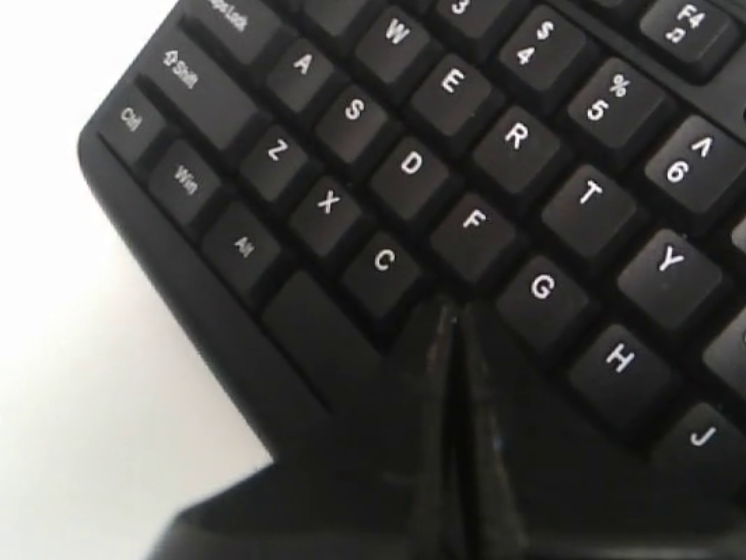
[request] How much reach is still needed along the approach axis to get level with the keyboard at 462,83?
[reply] Roughly 45 millimetres ahead of the tips.
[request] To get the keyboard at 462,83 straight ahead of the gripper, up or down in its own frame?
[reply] It's up.
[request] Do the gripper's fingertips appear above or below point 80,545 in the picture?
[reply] In the picture, the gripper's fingertips are above point 80,545.
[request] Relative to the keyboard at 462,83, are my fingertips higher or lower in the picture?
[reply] In the picture, the fingertips appear lower than the keyboard at 462,83.
